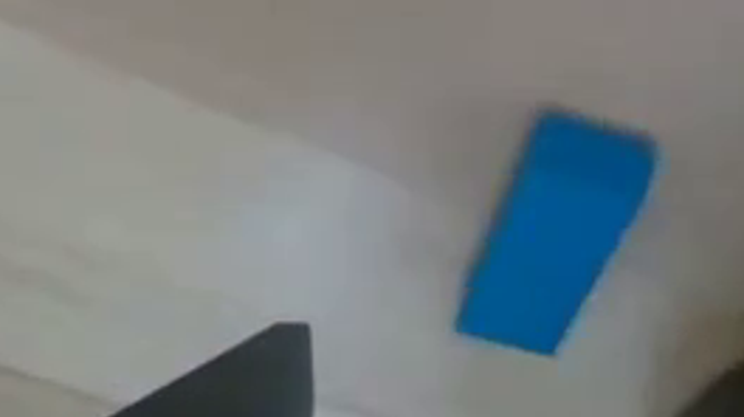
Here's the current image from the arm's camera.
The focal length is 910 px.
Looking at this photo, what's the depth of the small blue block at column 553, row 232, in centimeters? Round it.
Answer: The estimated depth of the small blue block at column 553, row 232 from the camera is 16 cm.
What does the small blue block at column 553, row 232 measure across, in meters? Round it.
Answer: The small blue block at column 553, row 232 measures 0.02 m across.
